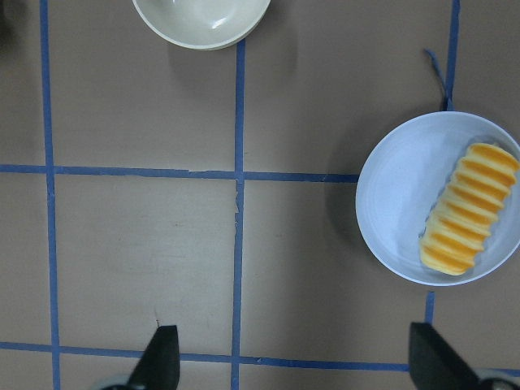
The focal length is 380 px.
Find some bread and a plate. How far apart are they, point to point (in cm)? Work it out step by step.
Bread: pixel (465, 213), depth ≈ 41.0 cm
Plate: pixel (201, 24), depth ≈ 43.5 cm
Difference across the image ≈ 36.3 cm
Depth difference = 43.5 - 41.0 = 2.5 cm
Straight-line distance = √(difference across the image² + depth difference²) = √(36.3² + 2.5²) = 36.4 cm
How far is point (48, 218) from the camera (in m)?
0.478
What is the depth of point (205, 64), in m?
0.446
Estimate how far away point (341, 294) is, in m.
0.471
